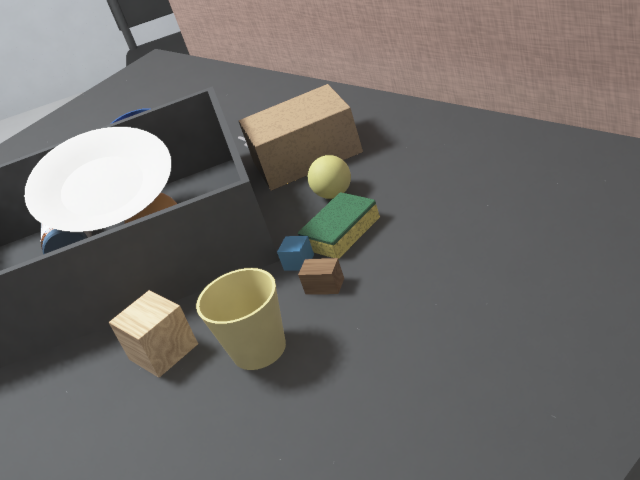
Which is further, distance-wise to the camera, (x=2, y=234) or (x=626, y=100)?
(x=2, y=234)

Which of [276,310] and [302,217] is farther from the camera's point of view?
[302,217]

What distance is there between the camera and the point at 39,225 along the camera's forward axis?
1287 mm

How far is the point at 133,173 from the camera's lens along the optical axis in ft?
3.81

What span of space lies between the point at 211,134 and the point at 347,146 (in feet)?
0.69

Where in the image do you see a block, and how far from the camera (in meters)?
(321, 276), 0.978 meters

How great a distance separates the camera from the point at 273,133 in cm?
118.5

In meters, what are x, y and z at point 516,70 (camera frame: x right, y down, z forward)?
(0.283, -0.244, 1.253)

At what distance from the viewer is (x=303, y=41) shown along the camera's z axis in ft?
5.12

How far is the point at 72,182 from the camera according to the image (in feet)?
3.82

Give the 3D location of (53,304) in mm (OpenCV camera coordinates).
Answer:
(-314, 76, 1024)

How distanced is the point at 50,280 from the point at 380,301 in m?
0.38

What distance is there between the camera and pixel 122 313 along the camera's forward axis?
96.9 centimetres

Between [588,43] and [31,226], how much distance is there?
32.56 inches

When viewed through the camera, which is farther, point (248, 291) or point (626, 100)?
point (626, 100)

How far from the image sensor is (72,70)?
3964 millimetres

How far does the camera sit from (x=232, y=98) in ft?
4.89

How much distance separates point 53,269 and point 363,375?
1.268 ft
